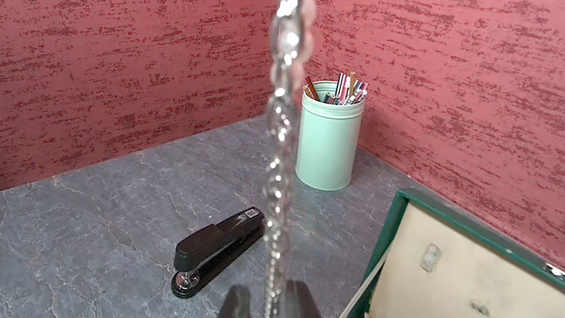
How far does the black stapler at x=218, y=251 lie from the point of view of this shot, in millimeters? 434 millimeters
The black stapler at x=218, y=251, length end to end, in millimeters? 147 millimeters
